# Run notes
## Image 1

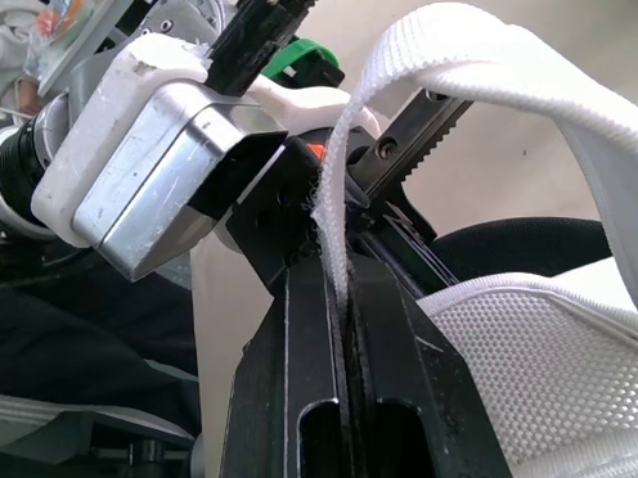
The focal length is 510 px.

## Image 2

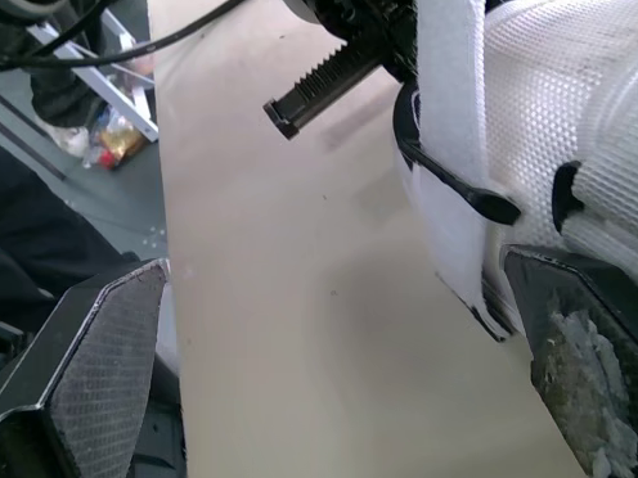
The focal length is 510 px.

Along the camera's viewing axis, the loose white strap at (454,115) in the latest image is 97 mm out.
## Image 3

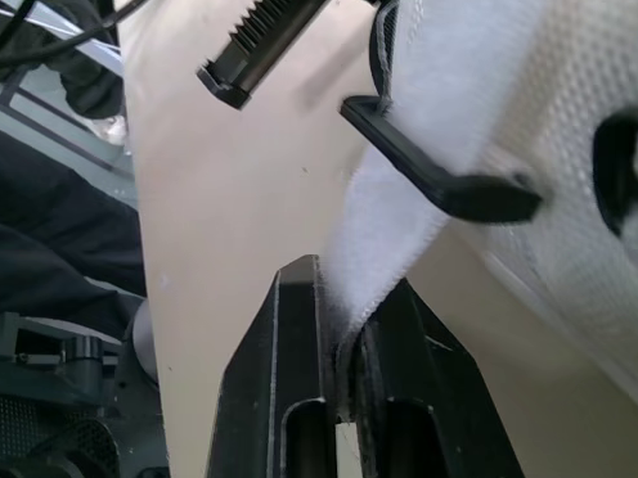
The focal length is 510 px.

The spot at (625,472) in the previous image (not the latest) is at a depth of 67 mm.
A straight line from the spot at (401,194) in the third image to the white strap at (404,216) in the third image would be 3 mm long.
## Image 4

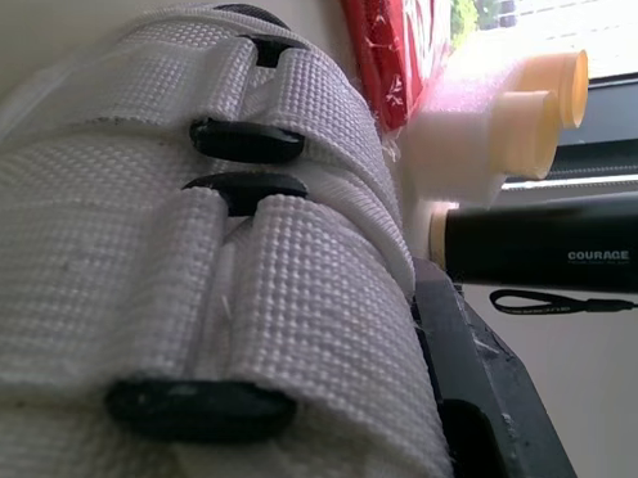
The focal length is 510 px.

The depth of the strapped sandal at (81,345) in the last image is 59 mm.
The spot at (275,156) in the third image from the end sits 224 mm from the camera.
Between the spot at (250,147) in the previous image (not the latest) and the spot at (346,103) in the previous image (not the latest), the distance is 113 mm.
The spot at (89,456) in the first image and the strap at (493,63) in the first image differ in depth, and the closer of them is the strap at (493,63) in the first image.
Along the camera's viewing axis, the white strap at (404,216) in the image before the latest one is 67 mm out.
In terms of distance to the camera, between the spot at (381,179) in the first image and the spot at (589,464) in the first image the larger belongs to the spot at (381,179) in the first image.
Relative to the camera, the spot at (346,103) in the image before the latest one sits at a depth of 69 mm.
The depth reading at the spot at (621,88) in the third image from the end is 84 mm.
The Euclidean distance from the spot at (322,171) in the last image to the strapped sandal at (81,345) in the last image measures 37 mm.
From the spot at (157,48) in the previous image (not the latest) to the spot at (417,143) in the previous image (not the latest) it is 223 mm.
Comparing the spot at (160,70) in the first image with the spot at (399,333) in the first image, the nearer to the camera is the spot at (399,333) in the first image.
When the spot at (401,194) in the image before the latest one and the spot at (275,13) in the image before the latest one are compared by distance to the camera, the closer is the spot at (401,194) in the image before the latest one.
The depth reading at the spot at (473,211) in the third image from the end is 102 mm.
